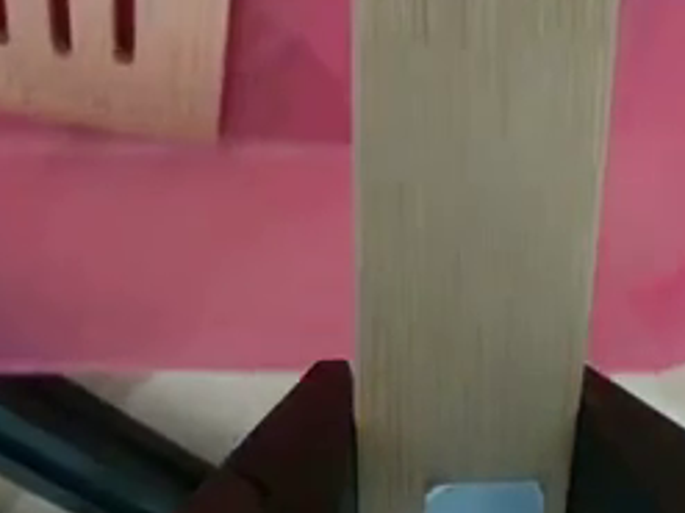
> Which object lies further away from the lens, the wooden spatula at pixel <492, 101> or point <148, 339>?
point <148, 339>
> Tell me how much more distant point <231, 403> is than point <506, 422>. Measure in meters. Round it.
0.15
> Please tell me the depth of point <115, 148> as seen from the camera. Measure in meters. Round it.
0.20
